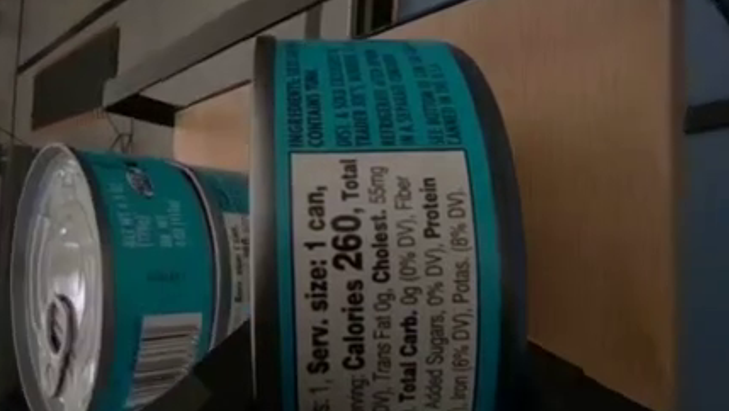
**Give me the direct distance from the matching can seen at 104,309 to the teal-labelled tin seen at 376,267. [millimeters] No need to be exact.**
Roughly 87 mm

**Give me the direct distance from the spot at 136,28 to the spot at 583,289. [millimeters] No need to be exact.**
Roughly 2793 mm

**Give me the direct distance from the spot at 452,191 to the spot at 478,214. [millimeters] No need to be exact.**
Roughly 4 mm

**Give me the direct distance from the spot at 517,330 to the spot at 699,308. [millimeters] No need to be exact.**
Roughly 195 mm

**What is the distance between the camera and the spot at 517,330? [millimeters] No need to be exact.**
Roughly 72 mm

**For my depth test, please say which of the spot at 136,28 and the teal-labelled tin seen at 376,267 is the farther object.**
The spot at 136,28

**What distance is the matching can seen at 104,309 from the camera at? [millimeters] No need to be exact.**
Roughly 124 mm

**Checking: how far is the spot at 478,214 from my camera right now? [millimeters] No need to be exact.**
Roughly 71 mm

